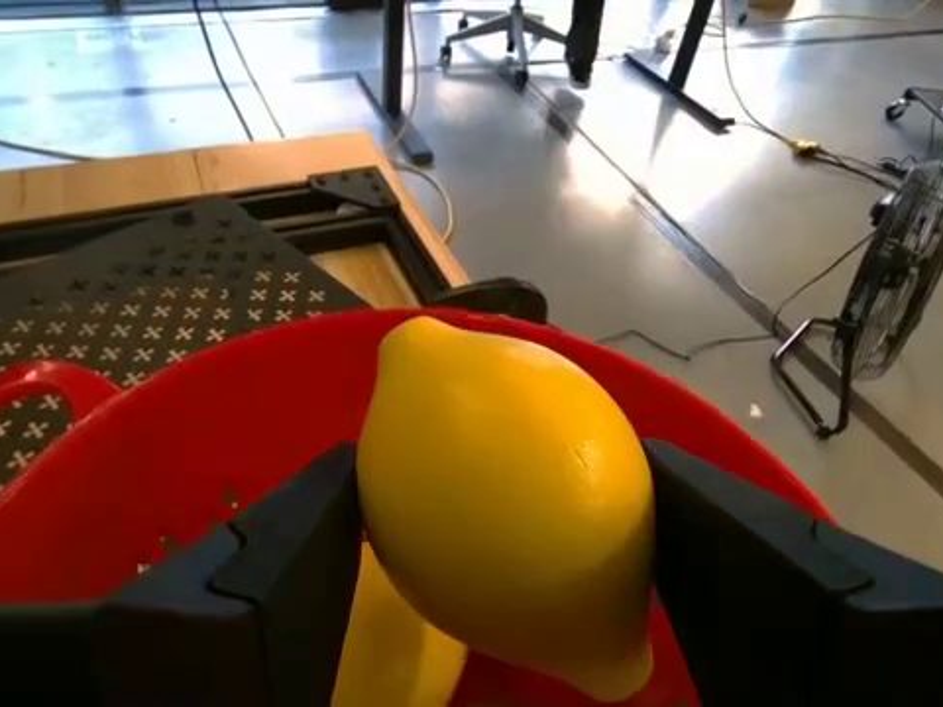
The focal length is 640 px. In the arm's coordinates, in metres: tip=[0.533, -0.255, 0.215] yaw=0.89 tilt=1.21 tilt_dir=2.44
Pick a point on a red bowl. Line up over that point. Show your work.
Red bowl: at (103, 489)
Spot straight below the gripper: (511, 463)
Gap right in the image: about -0.075 m
Gap up in the image: about 0.001 m
Image right, in the arm's axes = (cos(yaw), sin(yaw)) = (cos(0.89), sin(0.89)) = (0.629, 0.777)
Image up, in the arm's axes = (-sin(yaw), cos(yaw)) = (-0.777, 0.629)
Move = gap right * image right + gap up * image up = -0.075 * (0.629, 0.777) + 0.001 * (-0.777, 0.629) = (-0.048, -0.058) m
Goal = tip + move = (0.533, -0.255) + (-0.048, -0.058) = (0.485, -0.313) m
Distance to move = sqrt((-0.048)^2 + (-0.058)^2) = 0.075 m
Lined up already (within 0.02 m)? 0.075 >= 0.02, so no
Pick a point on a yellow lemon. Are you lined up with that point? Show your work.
Yellow lemon: at (507, 489)
Spot straight below the gripper: (511, 463)
Gap right in the image: about -0.005 m
Gap up in the image: about -0.021 m
Image right, in the arm's axes = (cos(yaw), sin(yaw)) = (cos(0.89), sin(0.89)) = (0.629, 0.777)
Image up, in the arm's axes = (-sin(yaw), cos(yaw)) = (-0.777, 0.629)
Move = gap right * image right + gap up * image up = -0.005 * (0.629, 0.777) + (-0.021) * (-0.777, 0.629) = (0.013, -0.017) m
Goal = tip + move = (0.533, -0.255) + (0.013, -0.017) = (0.546, -0.272) m
Distance to move = sqrt(0.013^2 + (-0.017)^2) = 0.021 m
Lined up (within 0.02 m)? 0.021 >= 0.02, so no
